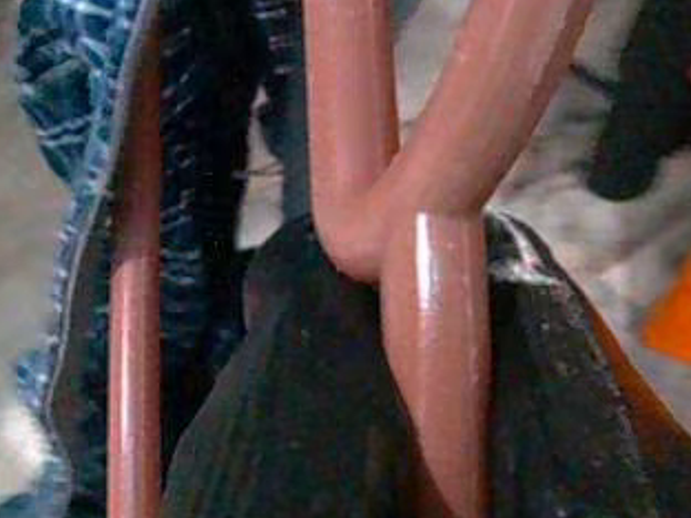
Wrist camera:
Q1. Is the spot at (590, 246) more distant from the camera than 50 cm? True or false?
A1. true

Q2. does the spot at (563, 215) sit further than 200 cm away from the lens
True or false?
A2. false

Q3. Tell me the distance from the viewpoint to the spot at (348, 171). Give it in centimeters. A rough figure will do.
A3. 7 cm

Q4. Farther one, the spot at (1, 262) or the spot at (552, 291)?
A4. the spot at (1, 262)

